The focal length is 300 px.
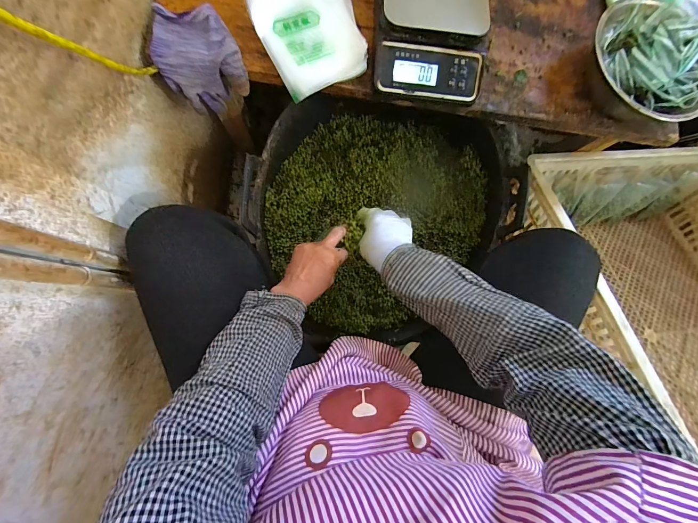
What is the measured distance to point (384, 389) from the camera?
356 mm

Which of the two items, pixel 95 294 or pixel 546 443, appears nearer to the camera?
pixel 546 443

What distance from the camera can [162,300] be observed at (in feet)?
1.173

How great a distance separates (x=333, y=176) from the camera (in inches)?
23.50

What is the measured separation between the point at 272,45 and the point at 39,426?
1.624ft

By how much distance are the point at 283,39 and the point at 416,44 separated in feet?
0.580

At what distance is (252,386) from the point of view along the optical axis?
1.004ft

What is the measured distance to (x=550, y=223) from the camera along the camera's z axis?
0.525 meters

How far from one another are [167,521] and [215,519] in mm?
32

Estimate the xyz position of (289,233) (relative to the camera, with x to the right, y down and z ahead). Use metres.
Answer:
(-0.108, -0.050, 0.547)

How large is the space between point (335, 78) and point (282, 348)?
0.353 m

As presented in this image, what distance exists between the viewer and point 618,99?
1.381ft

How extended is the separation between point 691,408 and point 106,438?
0.925 metres

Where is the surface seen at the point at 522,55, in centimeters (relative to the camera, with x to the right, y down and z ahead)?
(26.6, -31.6, 46.7)

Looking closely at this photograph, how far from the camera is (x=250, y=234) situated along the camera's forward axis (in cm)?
49.5

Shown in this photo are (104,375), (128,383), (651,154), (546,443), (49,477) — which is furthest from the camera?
(651,154)

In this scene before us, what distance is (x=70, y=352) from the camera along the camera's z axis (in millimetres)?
335

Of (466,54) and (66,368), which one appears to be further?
(466,54)

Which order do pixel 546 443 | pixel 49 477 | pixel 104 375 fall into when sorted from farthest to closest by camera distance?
pixel 104 375
pixel 49 477
pixel 546 443

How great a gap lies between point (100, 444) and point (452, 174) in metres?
0.689

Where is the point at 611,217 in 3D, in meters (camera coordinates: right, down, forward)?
(0.589, -0.098, 0.682)

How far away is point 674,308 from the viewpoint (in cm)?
62.2

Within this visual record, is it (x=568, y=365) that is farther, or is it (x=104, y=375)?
(x=104, y=375)
